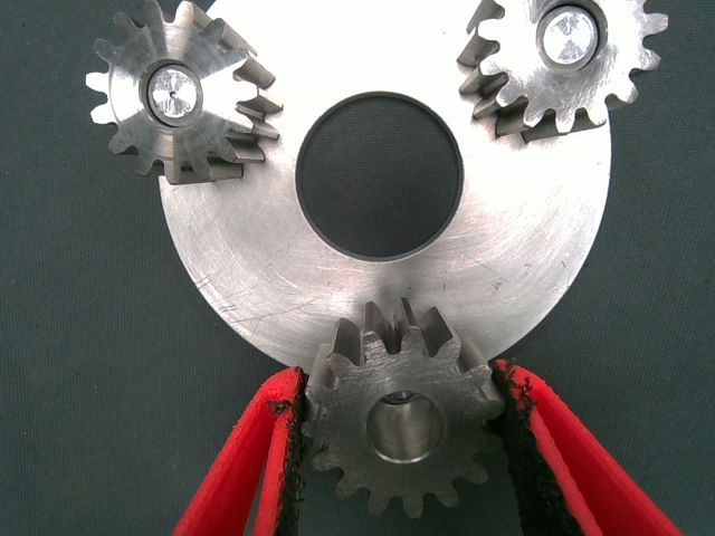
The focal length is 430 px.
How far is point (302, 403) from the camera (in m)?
0.084
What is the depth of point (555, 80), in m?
0.097
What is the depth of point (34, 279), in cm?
15.0
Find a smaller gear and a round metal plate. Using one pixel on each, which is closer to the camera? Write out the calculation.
Smaller gear: at (436, 395), depth: about 8.4 cm
Round metal plate: at (512, 248), depth: about 13.3 cm
Depths: 8.4 < 13.3
Closer: smaller gear
